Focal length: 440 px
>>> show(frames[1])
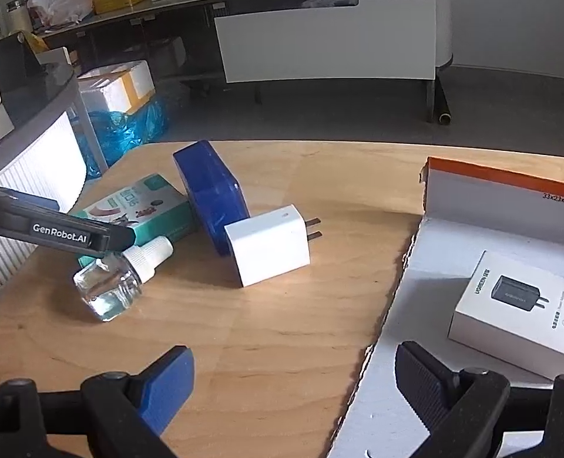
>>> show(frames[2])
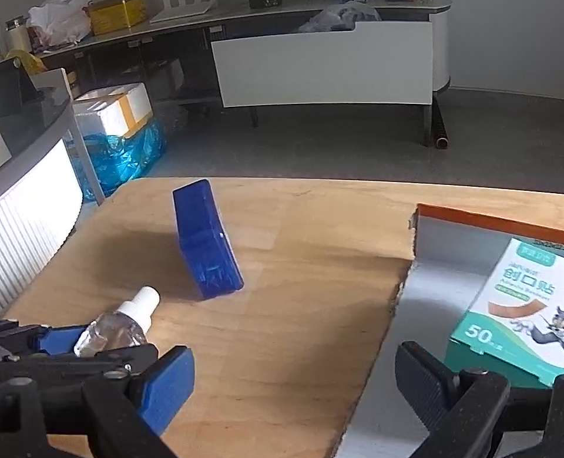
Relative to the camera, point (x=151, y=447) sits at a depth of 6 cm.
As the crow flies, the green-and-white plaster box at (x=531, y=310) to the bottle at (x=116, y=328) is 25 cm.
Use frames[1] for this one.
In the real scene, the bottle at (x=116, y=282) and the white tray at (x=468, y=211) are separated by 26 cm, point to point.
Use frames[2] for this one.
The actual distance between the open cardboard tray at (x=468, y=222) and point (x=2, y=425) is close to 30 cm.
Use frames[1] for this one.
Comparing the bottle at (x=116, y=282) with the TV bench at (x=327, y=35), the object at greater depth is the TV bench.
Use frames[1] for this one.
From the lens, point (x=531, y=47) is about 131 cm away.
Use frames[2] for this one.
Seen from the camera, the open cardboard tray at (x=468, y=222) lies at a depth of 30 cm.
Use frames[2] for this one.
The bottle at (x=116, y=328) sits 26 cm from the camera.
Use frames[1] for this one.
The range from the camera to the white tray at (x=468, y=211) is 31 cm.
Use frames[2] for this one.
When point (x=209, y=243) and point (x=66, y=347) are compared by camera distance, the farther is point (x=209, y=243).
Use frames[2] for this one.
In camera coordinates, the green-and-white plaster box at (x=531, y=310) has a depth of 20 cm.
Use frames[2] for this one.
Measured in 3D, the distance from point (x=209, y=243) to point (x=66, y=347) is 12 cm.
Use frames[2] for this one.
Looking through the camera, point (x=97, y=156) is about 124 cm away.
